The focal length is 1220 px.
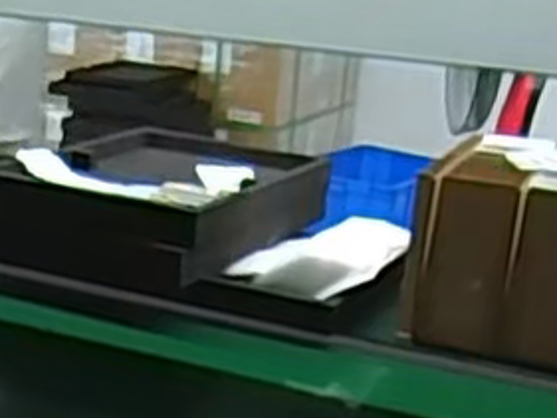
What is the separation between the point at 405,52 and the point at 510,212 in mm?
940

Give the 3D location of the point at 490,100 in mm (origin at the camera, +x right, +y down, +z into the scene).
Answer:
(380, -195, 2295)

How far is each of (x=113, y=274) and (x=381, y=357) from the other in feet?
1.017

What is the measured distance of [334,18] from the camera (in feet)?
1.173

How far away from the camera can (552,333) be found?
1293 mm

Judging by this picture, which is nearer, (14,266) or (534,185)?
(534,185)

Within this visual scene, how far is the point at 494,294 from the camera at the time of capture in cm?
129.0

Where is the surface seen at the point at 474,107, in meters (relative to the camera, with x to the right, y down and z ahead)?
(0.356, -0.183, 2.321)

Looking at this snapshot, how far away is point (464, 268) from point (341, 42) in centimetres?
95.9

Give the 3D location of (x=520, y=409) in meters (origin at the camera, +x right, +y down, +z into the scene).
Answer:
(0.257, 0.216, 1.328)

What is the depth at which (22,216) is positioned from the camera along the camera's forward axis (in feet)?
4.523

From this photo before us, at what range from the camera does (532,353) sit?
4.267 feet

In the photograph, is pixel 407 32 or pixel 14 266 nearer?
pixel 407 32

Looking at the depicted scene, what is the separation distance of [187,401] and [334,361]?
19.3 centimetres

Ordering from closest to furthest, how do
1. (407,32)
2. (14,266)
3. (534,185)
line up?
1. (407,32)
2. (534,185)
3. (14,266)

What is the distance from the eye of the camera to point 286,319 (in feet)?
4.398

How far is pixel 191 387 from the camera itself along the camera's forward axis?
55.83 inches

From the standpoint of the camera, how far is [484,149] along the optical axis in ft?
4.672

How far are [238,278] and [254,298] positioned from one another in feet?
0.255

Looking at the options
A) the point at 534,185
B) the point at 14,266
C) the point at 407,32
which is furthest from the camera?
the point at 14,266

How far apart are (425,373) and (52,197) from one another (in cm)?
45.7

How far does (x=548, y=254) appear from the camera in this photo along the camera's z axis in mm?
1273
